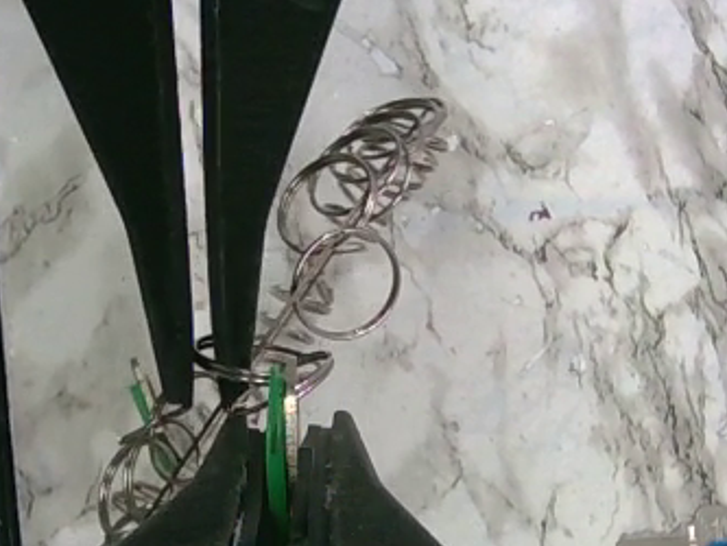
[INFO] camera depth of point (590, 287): 13.6 in
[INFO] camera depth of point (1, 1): 12.7 in
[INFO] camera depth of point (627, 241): 13.9 in
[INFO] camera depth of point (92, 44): 4.1 in
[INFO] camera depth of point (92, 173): 12.5 in
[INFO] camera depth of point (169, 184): 4.8 in
